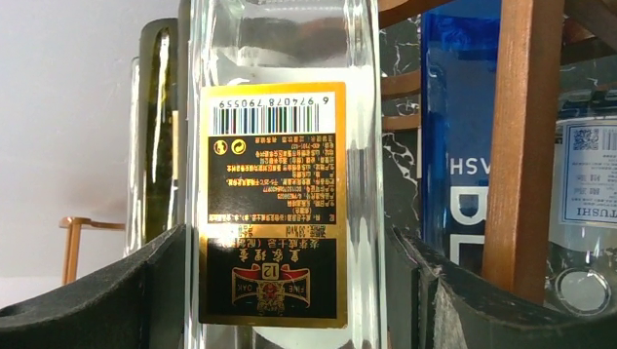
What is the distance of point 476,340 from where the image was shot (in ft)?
0.216

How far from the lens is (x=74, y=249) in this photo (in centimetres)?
67.7

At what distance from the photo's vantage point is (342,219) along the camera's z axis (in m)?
0.122

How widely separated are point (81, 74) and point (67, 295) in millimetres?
566

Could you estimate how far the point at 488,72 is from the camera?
220 millimetres

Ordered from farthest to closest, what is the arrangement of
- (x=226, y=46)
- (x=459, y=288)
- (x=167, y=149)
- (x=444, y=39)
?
(x=167, y=149) > (x=444, y=39) > (x=226, y=46) > (x=459, y=288)

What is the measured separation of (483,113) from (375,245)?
12.7 centimetres

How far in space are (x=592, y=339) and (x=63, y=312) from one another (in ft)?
0.248

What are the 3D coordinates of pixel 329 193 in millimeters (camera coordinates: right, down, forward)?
(6, 6, 122)

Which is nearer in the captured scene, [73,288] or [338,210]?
[73,288]

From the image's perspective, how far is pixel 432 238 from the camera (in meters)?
0.226

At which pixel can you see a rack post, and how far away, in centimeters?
(524, 93), 13.7 centimeters

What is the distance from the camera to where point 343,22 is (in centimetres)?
14.6

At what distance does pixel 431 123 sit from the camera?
0.228 meters

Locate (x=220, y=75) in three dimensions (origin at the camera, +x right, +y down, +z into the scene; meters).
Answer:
(-0.029, -0.032, 0.140)

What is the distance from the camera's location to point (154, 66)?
0.308m

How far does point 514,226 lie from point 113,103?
1.982ft

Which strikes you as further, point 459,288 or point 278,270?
point 278,270
